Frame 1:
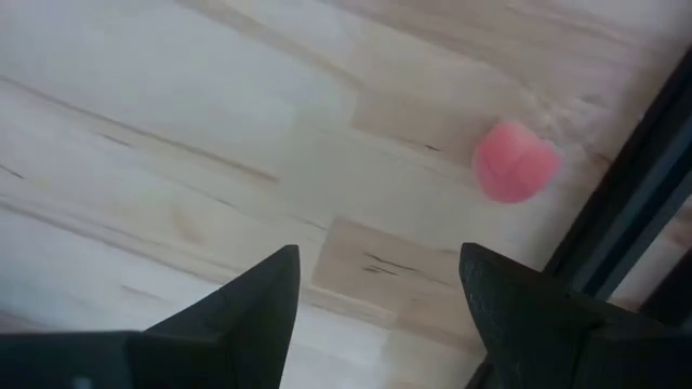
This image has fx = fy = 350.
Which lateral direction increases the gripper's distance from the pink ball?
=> left
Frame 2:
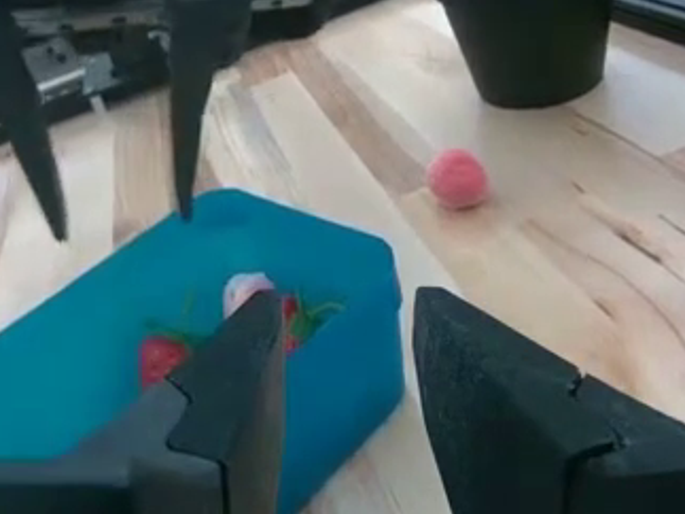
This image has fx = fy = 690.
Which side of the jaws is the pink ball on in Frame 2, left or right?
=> right
